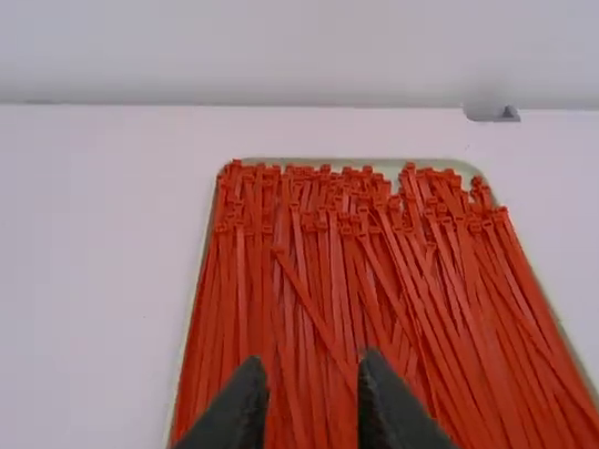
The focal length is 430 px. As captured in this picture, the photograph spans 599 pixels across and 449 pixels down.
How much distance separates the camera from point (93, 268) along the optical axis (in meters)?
0.337

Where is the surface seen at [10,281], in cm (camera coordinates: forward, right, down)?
(32.7, -21.6, 4.2)

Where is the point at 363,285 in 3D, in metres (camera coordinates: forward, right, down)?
(0.316, 0.047, 0.044)

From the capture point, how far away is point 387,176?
0.429 metres

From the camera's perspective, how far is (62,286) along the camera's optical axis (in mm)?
324

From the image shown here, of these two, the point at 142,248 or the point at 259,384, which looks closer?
the point at 259,384

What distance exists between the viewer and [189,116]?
50.9 cm

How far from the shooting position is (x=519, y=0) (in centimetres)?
47.2

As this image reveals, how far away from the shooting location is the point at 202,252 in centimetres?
34.2

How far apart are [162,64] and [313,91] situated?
0.185 meters

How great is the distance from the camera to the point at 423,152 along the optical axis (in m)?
0.467

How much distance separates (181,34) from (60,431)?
0.416m

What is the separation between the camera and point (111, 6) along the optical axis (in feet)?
1.553

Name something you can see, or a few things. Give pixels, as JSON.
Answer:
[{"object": "cable ties", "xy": [368, 279]}]

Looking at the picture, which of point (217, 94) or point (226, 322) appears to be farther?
point (217, 94)

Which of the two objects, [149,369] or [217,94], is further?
[217,94]

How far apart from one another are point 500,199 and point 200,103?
1.224 feet

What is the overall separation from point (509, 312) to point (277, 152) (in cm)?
27.0
